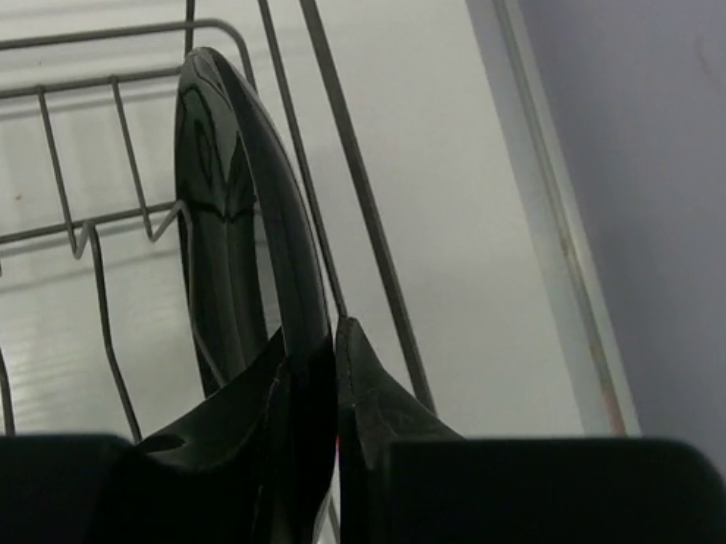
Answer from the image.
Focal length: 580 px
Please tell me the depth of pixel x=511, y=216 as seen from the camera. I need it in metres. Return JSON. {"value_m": 0.325}
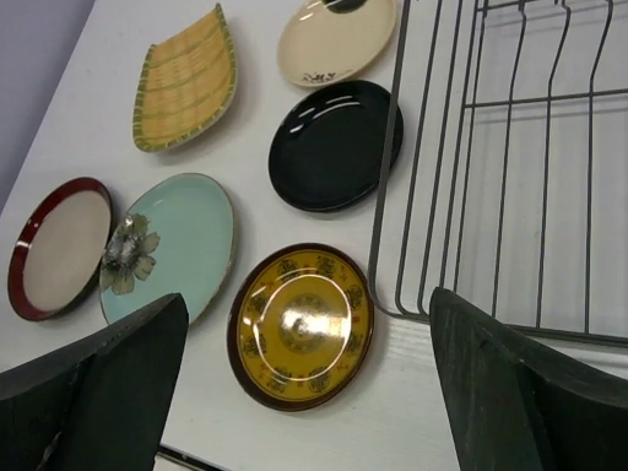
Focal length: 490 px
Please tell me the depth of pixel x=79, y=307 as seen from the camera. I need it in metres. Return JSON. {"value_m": 0.615}
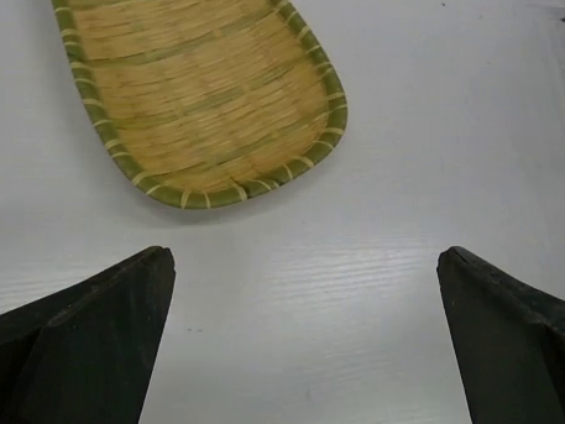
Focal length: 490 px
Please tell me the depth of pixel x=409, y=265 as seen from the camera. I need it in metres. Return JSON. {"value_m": 0.362}
